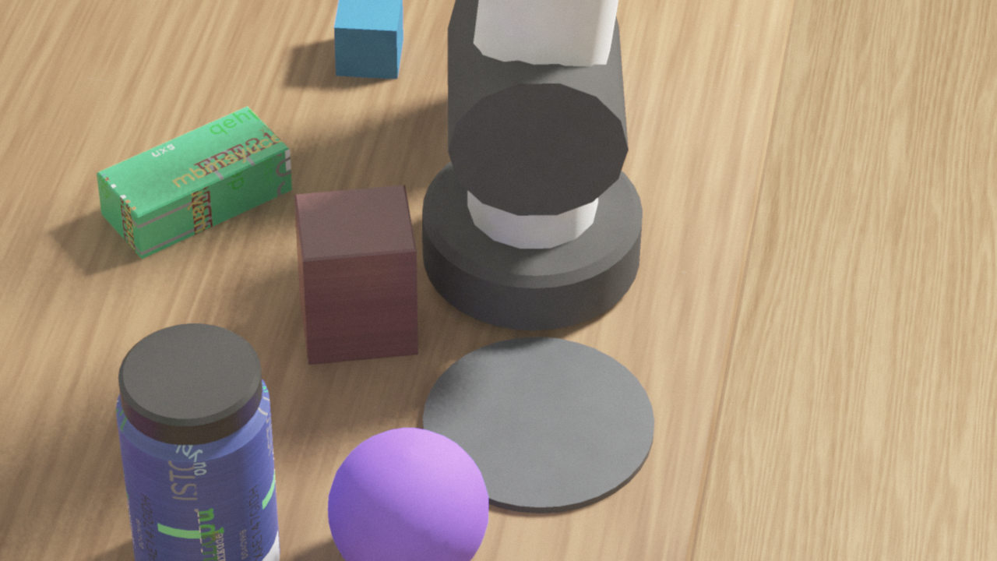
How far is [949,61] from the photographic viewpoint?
2446 mm

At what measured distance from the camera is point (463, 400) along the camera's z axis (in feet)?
3.987

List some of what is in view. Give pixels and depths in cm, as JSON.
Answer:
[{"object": "block", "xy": [357, 274], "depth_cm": 119.9}, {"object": "cube", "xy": [368, 38], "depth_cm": 136.2}]

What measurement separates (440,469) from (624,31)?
0.375 metres

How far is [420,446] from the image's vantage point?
1.112 metres

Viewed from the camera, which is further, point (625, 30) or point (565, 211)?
point (625, 30)

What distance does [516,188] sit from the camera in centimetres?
119.8

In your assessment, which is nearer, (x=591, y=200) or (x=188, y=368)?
(x=188, y=368)

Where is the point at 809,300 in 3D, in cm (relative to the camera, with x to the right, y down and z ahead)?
(25.3, 1.6, 222.6)

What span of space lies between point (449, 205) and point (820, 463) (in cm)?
89.8

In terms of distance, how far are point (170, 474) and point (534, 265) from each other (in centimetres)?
23.5

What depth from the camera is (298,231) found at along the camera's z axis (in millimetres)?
1203

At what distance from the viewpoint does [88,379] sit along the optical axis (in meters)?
1.228

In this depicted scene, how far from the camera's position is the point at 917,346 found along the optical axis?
7.186ft

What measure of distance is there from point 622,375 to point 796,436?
2.990 feet

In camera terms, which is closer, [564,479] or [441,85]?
[564,479]

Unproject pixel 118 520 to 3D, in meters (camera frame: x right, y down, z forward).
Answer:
(-0.163, 0.102, 1.169)

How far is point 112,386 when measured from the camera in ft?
4.018
